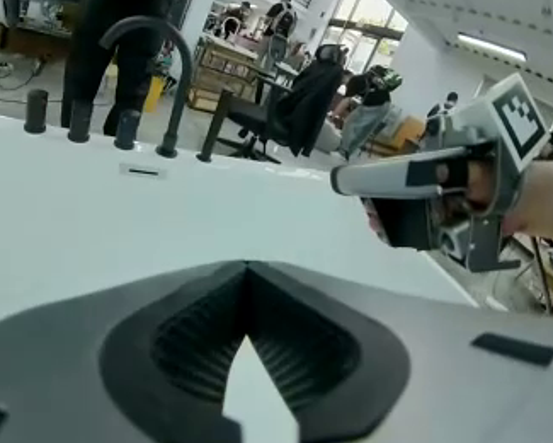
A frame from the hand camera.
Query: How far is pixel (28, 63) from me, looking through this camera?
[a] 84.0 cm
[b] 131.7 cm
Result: b
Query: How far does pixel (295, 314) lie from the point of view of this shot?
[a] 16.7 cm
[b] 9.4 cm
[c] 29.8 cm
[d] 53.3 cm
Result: b
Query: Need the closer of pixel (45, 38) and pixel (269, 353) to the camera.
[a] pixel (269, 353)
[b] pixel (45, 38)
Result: a
